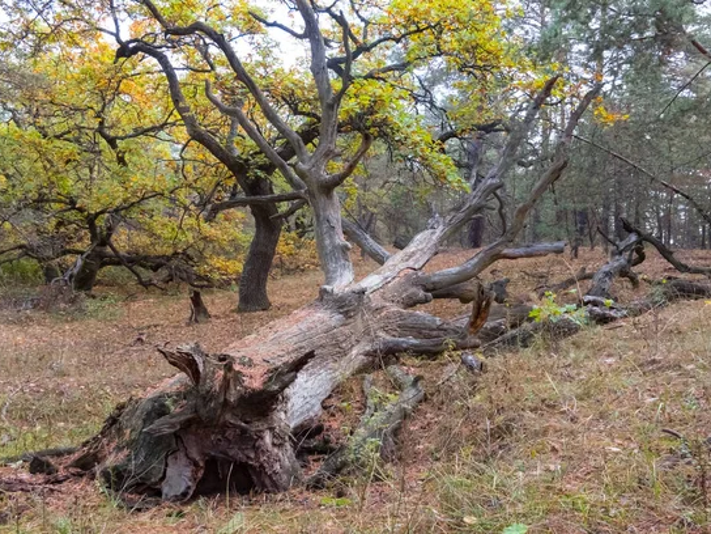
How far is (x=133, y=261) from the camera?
16611 millimetres

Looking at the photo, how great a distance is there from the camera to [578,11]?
26.1 ft

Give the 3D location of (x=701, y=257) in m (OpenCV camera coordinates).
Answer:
(11.11, -0.32, 16.20)

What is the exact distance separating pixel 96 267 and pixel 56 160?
4.57m

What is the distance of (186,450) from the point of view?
353 centimetres

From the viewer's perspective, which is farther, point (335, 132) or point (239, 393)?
point (335, 132)

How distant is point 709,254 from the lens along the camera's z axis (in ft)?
55.5

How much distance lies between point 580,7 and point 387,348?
20.3 feet

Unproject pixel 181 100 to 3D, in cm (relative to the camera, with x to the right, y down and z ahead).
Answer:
(-357, -341, 1047)

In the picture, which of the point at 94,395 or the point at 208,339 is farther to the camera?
the point at 208,339

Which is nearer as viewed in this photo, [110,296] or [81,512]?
[81,512]

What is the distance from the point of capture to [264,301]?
44.4 feet

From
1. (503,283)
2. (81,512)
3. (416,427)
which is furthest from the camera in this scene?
(503,283)

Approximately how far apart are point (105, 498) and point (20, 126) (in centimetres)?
1425

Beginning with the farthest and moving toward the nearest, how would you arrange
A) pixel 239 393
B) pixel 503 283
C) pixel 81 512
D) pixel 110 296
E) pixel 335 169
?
pixel 110 296 → pixel 335 169 → pixel 503 283 → pixel 239 393 → pixel 81 512

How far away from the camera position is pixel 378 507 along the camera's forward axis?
2749mm

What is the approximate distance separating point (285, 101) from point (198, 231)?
21.0 feet

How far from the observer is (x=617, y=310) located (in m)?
6.94

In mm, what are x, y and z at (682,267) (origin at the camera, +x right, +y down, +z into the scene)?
(7047, 14, 10854)

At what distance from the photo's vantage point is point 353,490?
2.97 meters

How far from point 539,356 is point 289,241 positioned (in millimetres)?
15747

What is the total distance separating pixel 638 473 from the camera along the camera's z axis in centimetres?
251

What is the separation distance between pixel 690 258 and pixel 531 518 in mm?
17048
